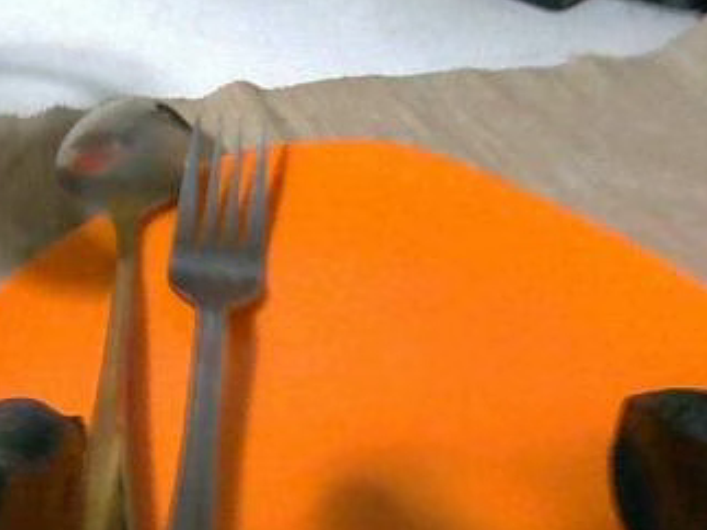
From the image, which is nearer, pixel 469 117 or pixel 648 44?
pixel 469 117

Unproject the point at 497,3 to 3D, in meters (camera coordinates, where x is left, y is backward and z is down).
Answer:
(-0.065, -0.419, -0.118)

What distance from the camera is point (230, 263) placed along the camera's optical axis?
22.5 cm

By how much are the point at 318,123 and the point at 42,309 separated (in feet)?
0.419

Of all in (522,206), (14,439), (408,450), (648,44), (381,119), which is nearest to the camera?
(14,439)

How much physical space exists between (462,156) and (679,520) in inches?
8.32

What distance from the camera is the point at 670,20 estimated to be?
413 mm

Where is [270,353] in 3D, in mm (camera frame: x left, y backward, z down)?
(20, -206, 21)

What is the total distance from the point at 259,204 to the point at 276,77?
113mm

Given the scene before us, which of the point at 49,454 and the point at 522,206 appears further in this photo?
the point at 522,206

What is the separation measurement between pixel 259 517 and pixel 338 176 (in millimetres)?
112

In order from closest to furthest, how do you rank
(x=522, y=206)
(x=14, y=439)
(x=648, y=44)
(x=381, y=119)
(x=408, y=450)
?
1. (x=14, y=439)
2. (x=408, y=450)
3. (x=522, y=206)
4. (x=381, y=119)
5. (x=648, y=44)

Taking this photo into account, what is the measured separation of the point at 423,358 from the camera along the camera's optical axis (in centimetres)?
20.9

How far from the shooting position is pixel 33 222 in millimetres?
239

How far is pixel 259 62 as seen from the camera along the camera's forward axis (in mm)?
354

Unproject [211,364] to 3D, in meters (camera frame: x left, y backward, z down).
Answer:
(0.033, -0.199, 0.023)

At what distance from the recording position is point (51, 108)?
294 mm

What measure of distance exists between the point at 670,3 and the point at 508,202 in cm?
21.9

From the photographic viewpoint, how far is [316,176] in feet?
0.829

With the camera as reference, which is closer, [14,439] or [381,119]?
[14,439]

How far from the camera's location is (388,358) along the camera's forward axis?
0.209m

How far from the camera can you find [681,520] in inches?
3.54

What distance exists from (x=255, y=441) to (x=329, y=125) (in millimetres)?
144
